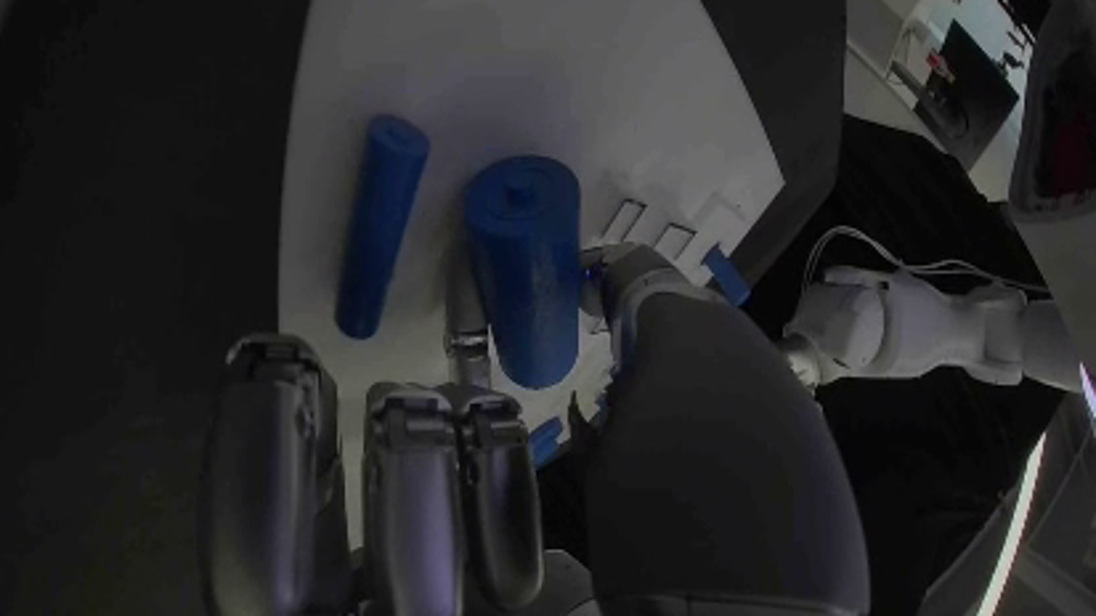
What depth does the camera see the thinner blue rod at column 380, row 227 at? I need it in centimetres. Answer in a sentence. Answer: The distance between the lens and the thinner blue rod at column 380, row 227 is 7.9 cm.
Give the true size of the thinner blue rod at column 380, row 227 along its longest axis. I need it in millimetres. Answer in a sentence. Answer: Judging from the image, the thinner blue rod at column 380, row 227 is about 51 mm long.
